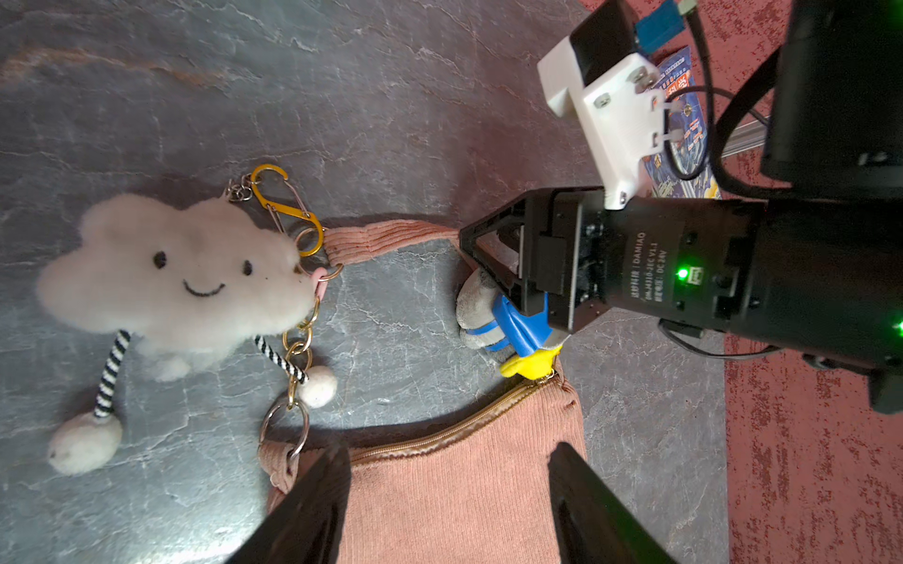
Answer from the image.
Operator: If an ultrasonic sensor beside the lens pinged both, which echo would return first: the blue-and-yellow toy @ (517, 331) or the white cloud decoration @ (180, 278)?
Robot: the white cloud decoration
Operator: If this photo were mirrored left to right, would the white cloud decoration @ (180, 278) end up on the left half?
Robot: no
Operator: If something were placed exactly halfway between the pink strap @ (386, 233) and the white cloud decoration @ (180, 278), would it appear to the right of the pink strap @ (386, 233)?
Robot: no
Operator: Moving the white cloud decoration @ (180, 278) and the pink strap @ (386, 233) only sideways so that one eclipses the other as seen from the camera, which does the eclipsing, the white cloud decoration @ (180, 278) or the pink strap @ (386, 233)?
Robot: the white cloud decoration
